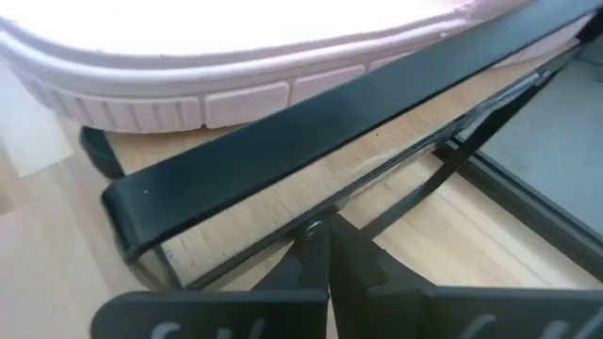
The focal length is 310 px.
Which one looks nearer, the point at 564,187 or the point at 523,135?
the point at 564,187

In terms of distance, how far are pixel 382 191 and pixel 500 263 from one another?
0.341ft

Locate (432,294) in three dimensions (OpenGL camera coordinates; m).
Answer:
(0.017, -0.015, -0.037)

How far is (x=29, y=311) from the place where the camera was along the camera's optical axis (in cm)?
18.7

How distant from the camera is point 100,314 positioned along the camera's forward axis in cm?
3.5

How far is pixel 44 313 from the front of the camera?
187 millimetres

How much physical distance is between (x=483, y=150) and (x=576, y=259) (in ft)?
0.360

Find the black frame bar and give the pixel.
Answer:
[329, 122]

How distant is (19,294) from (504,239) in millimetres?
350

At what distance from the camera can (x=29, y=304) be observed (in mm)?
190

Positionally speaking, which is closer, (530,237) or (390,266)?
(390,266)

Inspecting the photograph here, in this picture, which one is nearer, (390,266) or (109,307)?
(109,307)

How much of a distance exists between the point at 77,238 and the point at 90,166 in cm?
6.6

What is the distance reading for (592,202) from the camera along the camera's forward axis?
0.254 metres

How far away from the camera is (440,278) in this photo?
0.221 meters

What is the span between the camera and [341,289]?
0.078 m

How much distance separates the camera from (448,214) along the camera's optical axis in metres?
0.254

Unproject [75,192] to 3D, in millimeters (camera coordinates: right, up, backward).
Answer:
(-175, -17, -237)
